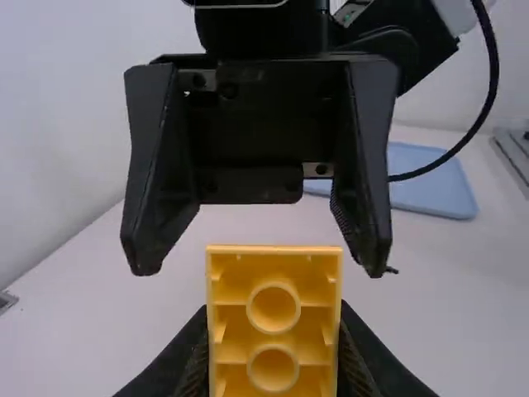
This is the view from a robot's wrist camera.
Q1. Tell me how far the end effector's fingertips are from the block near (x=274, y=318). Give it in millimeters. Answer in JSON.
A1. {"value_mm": 16}

